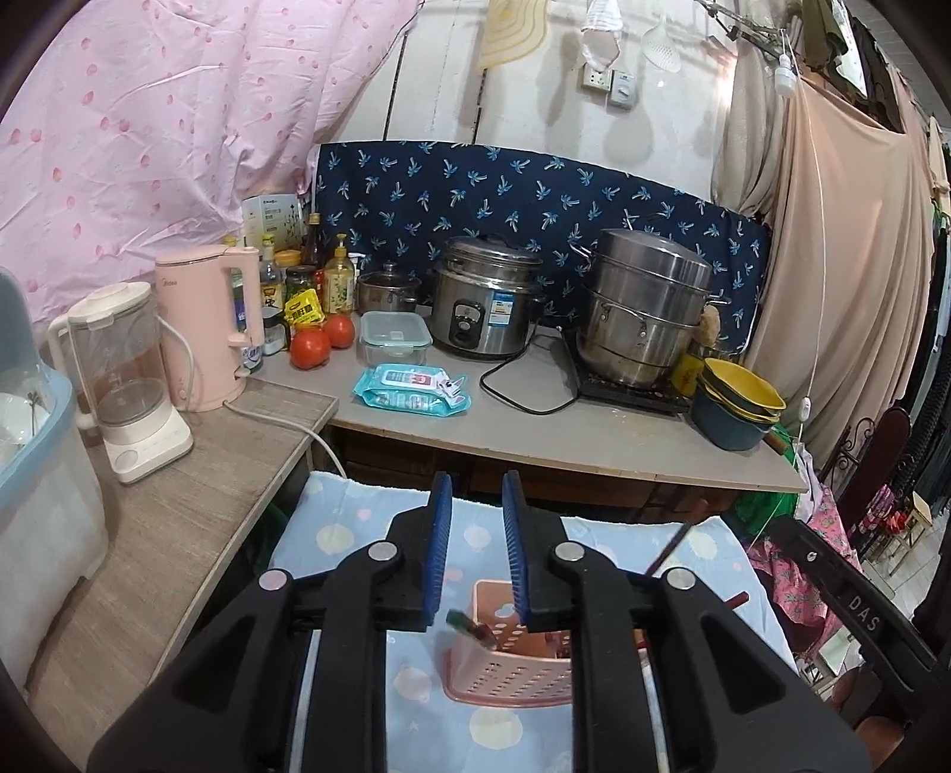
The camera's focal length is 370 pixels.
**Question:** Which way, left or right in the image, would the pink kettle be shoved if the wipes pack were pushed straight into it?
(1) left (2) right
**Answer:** (1)

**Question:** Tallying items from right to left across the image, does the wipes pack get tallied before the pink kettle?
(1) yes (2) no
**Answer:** (1)

